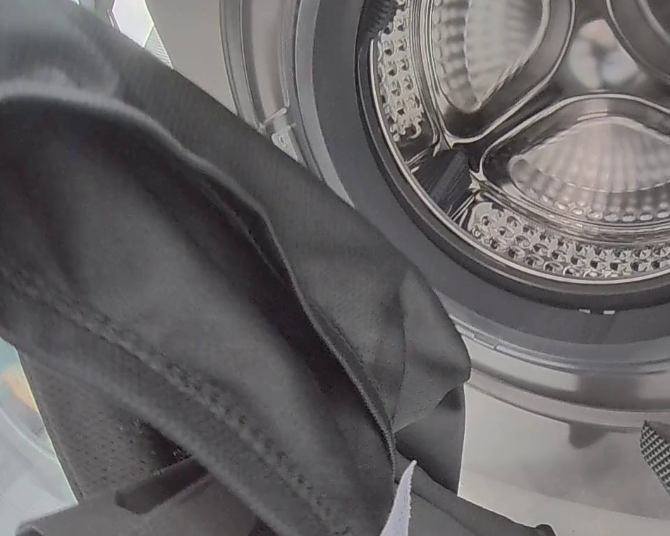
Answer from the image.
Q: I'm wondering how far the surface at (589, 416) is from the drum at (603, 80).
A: roughly 366 millimeters
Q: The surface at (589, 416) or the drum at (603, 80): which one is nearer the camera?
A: the surface at (589, 416)
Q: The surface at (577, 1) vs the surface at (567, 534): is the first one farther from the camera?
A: no
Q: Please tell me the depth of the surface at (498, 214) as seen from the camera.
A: roughly 489 millimeters
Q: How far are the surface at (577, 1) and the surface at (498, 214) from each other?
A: roughly 306 millimeters
